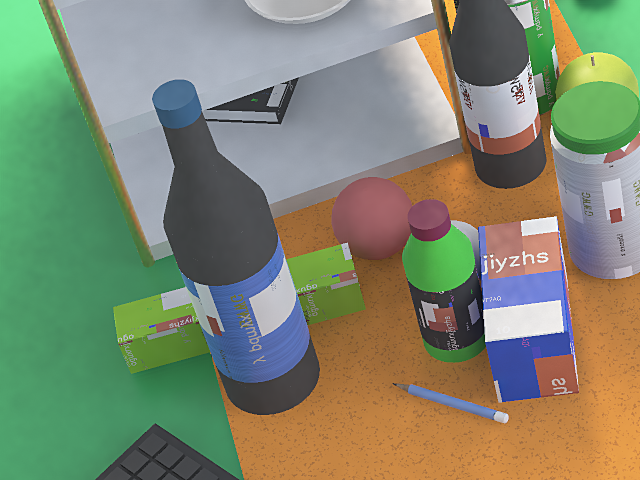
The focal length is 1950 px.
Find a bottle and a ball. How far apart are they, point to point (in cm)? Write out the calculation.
Bottle: at (233, 265), depth ≈ 137.4 cm
Ball: at (372, 218), depth ≈ 153.4 cm
Offset in the image plane ≈ 10.8 cm
Depth offset = 153.4 - 137.4 = 16.0 cm
Distance = √(offset in the image plane² + depth offset²) = √(10.8² + 16.0²) = 19.3 cm
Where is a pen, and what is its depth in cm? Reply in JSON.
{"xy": [454, 402], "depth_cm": 145.7}
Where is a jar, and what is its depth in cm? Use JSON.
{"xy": [599, 176], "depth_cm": 142.8}
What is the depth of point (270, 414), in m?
1.49
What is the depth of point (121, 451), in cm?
150.1
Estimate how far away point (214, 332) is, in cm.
143.5
